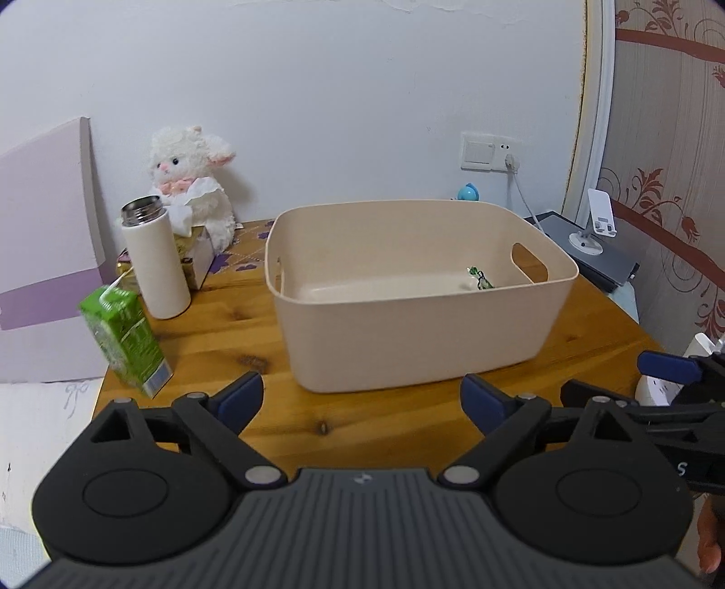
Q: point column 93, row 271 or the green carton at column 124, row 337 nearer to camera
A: green carton at column 124, row 337
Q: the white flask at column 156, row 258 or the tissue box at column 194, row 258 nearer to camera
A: white flask
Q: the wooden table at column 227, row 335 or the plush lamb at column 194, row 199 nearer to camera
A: wooden table
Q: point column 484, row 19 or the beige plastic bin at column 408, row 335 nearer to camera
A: beige plastic bin at column 408, row 335
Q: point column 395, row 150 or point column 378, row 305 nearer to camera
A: point column 378, row 305
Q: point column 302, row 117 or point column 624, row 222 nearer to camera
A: point column 302, row 117
